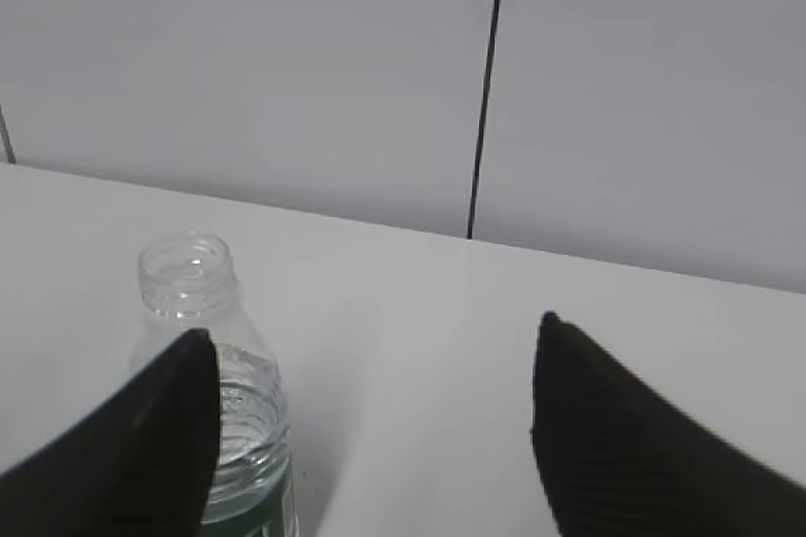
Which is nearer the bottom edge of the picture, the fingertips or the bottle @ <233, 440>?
the bottle @ <233, 440>
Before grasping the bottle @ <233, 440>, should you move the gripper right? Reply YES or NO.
NO
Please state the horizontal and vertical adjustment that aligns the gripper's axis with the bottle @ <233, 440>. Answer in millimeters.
left by 50 millimeters and down by 103 millimeters
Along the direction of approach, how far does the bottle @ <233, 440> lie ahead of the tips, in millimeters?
roughly 95 millimeters
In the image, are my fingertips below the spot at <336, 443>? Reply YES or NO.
NO
